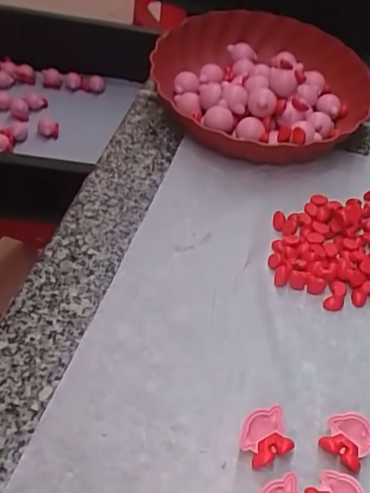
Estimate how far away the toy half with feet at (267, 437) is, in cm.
34.5
